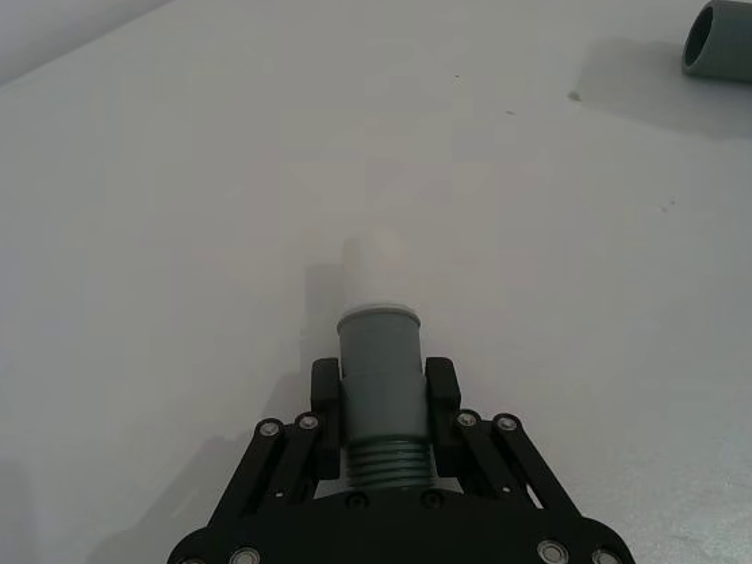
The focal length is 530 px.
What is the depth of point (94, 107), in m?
0.22
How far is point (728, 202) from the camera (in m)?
0.21
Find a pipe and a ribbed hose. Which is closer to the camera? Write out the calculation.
Pipe: at (741, 42), depth: about 21.9 cm
Ribbed hose: at (382, 463), depth: about 13.6 cm
Comparison: 13.6 < 21.9
Closer: ribbed hose
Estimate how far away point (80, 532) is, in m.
0.14
